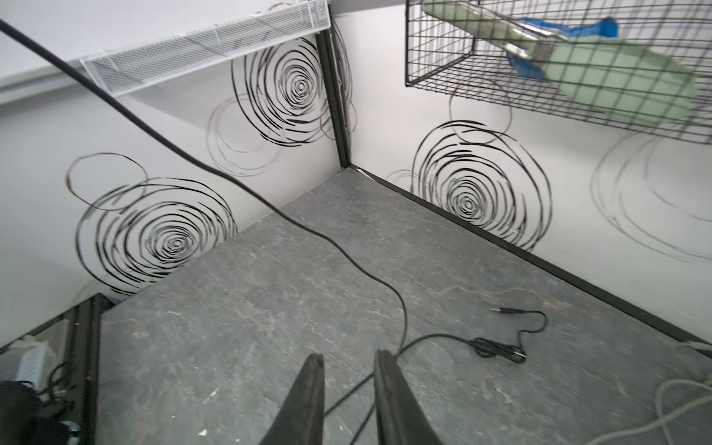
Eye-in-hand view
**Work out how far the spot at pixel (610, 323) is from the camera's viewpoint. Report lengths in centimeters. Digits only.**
36.6

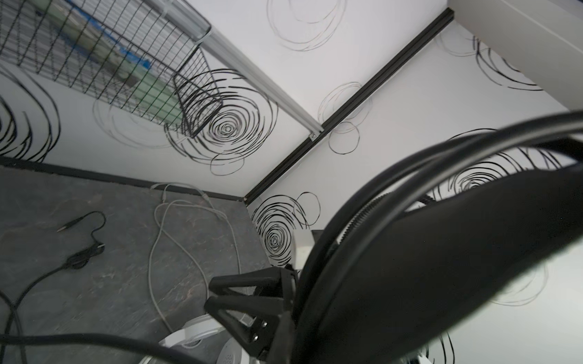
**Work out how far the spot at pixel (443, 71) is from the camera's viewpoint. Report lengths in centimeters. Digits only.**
71.1

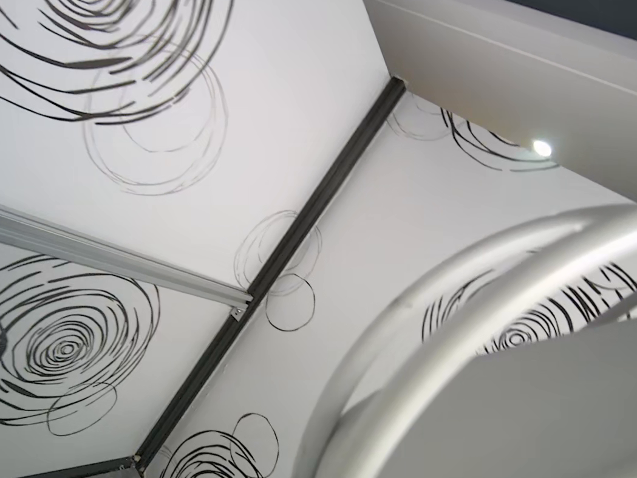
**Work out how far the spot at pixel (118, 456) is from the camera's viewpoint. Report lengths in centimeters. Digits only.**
82.3

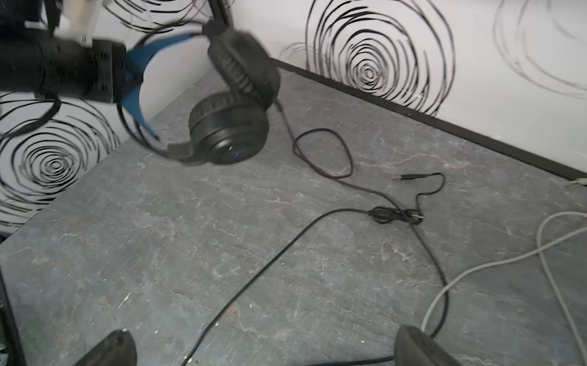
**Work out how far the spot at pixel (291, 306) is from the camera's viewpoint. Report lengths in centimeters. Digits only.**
38.4

